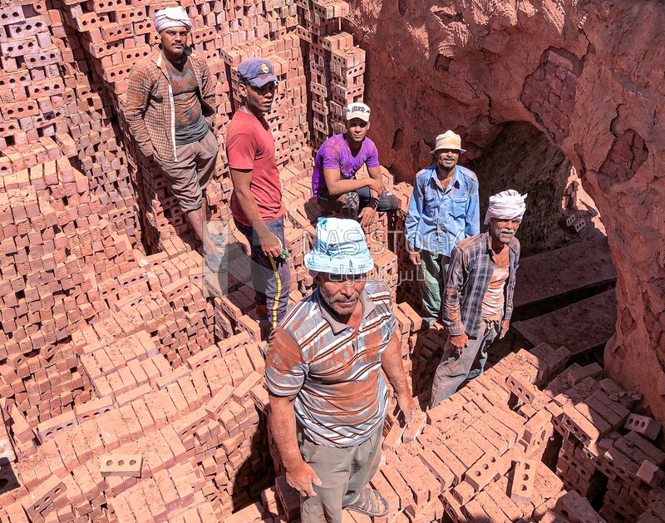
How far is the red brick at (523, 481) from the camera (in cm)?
493.4
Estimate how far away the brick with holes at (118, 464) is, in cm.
462.9
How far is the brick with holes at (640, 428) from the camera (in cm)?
539.1
